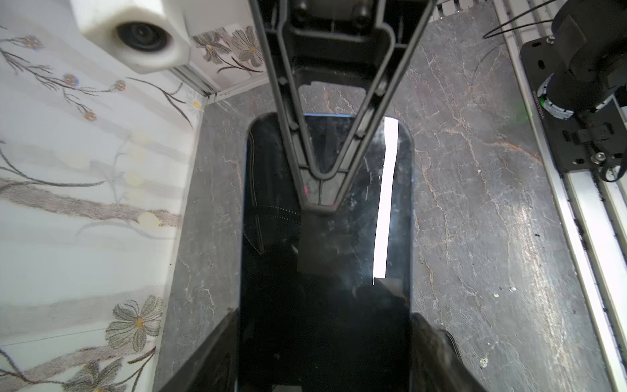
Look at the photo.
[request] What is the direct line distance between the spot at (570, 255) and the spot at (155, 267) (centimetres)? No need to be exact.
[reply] 75
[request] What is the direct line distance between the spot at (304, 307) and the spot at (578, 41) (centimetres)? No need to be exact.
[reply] 35
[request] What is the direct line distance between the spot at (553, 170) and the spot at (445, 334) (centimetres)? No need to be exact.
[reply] 25
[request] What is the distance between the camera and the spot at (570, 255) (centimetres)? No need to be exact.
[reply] 26
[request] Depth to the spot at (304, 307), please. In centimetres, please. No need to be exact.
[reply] 9
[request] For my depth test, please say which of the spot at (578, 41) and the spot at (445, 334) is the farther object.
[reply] spot at (445, 334)
